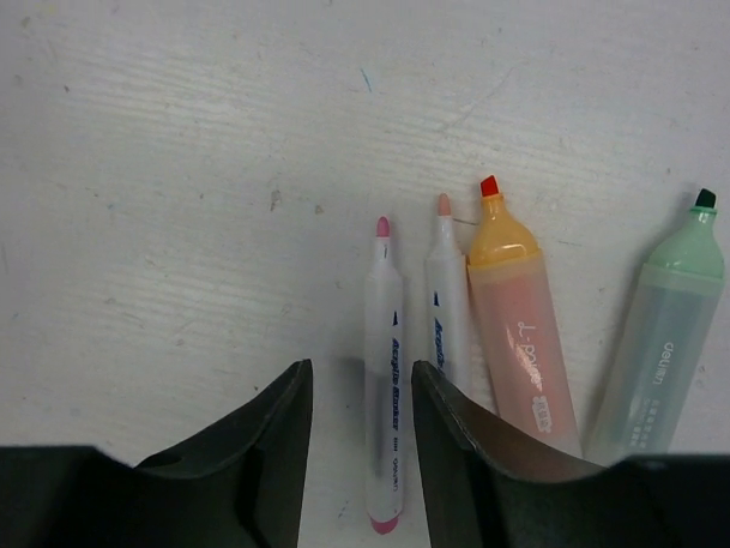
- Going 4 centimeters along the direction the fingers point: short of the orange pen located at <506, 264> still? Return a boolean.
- False
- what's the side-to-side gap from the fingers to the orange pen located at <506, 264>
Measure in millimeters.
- Right by 45 millimeters
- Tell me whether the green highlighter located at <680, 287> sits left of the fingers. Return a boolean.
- False
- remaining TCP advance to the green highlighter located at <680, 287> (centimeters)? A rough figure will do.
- About 1 centimeter
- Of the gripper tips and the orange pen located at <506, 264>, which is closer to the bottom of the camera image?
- The gripper tips
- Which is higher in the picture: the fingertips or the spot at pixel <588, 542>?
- The fingertips
